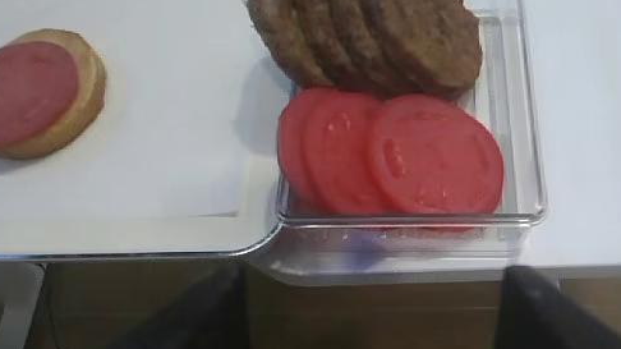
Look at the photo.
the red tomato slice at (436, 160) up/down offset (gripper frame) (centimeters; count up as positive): -4
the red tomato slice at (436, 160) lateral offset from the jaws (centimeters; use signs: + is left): -3
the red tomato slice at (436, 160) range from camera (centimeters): 34
